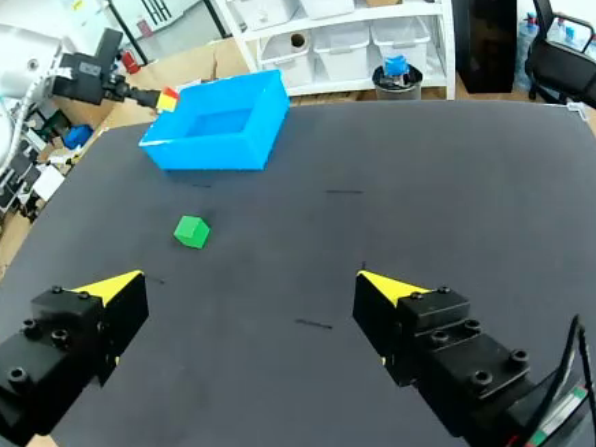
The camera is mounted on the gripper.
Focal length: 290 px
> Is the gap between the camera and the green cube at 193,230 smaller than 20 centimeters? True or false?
False.
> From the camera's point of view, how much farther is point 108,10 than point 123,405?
234.6 centimeters.
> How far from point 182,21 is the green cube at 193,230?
381.7 centimeters.
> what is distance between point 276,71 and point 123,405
53.4 centimeters.
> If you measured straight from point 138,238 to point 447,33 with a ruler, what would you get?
145.0 centimeters.
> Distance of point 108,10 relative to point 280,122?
440.7 centimeters.
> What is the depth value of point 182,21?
282.6 centimeters.
